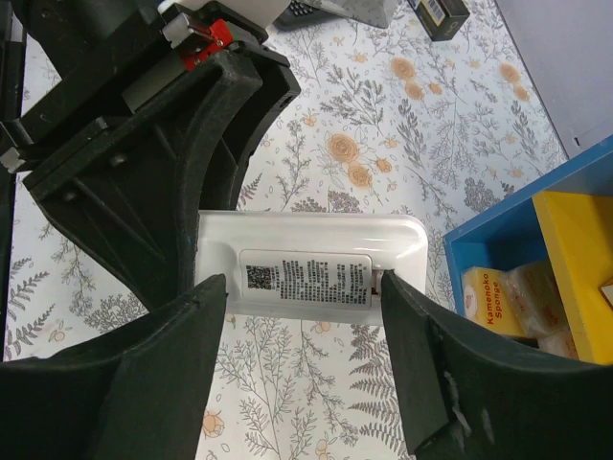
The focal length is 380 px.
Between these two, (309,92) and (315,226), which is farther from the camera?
(309,92)

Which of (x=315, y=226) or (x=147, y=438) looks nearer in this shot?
(x=147, y=438)

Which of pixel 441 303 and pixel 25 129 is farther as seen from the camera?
pixel 441 303

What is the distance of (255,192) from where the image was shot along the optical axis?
40.3 cm

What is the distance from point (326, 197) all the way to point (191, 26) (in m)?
0.319

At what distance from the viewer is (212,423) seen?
0.315 metres

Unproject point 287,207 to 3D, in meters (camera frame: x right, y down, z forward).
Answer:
(-0.021, -0.029, 0.408)

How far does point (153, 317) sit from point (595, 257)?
0.347 m

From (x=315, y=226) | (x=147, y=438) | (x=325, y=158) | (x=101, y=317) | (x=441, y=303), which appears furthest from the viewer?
(x=325, y=158)

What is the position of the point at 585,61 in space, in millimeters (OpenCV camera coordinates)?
(421, -260, 562)

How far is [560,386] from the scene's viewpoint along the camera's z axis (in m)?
0.045

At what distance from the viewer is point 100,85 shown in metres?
0.123

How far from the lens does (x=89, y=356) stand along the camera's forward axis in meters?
0.069

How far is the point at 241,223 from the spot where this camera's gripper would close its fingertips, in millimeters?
37

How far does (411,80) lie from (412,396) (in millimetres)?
516

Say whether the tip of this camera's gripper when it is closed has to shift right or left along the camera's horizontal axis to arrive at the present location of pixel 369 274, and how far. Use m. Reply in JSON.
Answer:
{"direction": "right", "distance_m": 0.025}

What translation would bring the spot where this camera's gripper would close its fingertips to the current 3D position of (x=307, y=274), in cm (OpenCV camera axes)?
(0.2, -0.3, 0.1)

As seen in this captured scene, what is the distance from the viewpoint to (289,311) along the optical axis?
0.159 metres

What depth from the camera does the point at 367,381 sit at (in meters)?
0.363

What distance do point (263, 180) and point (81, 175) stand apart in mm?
279

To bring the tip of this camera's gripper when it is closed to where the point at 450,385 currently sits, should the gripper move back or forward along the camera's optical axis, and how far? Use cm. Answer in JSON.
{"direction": "back", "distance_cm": 7.1}

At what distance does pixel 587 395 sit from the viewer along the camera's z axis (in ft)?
0.146

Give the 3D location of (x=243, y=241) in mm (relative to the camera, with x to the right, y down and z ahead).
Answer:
(-26, 3, 157)

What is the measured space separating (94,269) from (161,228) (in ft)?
0.747

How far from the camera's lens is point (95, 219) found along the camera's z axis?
15.5 centimetres

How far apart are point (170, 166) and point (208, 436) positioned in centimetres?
26.2

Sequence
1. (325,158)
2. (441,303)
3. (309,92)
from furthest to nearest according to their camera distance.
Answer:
(309,92) → (325,158) → (441,303)
